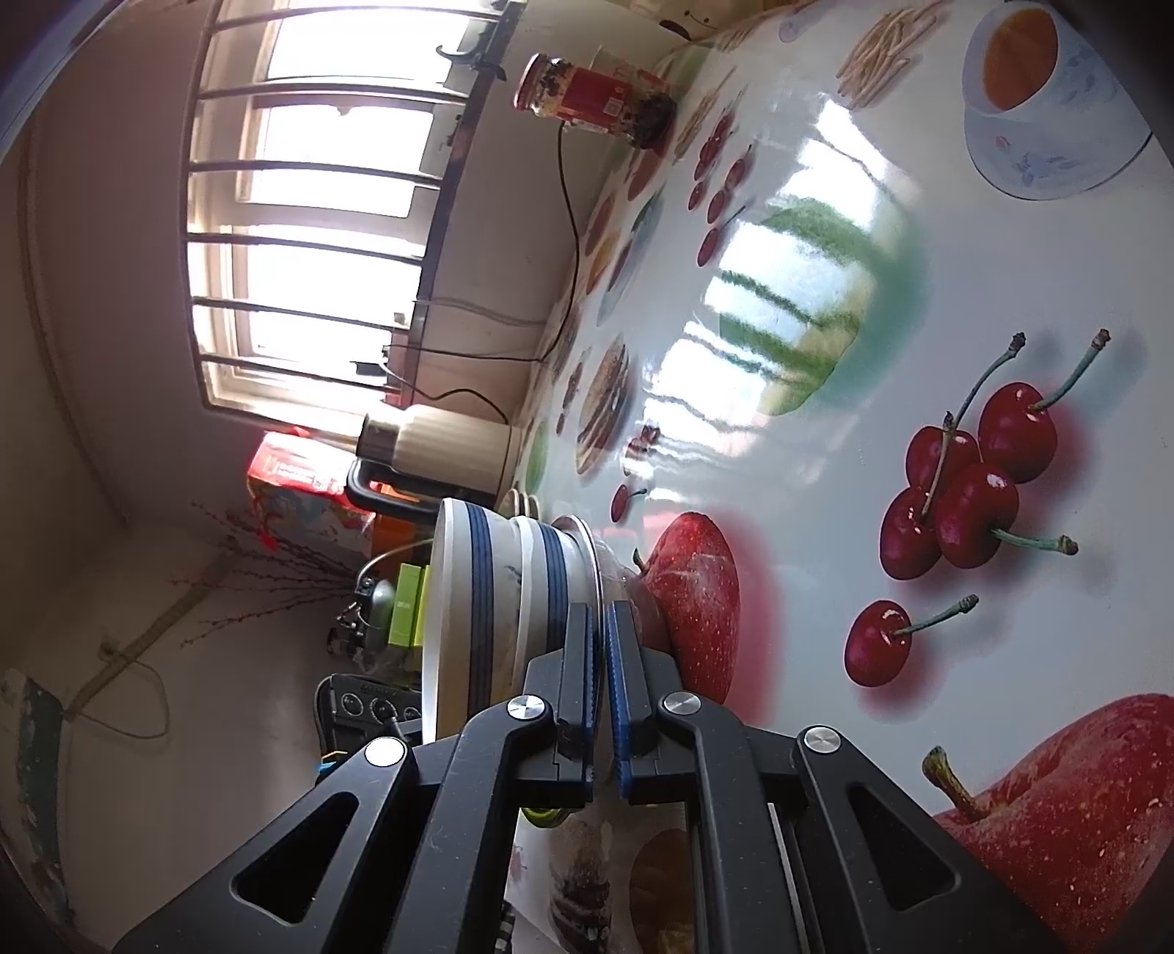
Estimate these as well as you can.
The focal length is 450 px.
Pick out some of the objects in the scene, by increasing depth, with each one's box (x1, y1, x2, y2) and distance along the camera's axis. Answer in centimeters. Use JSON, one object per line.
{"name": "white blue striped bowl", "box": [422, 498, 522, 741], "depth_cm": 11.5}
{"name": "white blue striped bowl", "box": [513, 516, 590, 693], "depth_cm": 13.4}
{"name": "white electric kettle", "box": [346, 405, 522, 525], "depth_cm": 60.5}
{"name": "green box", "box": [388, 564, 423, 647], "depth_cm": 71.7}

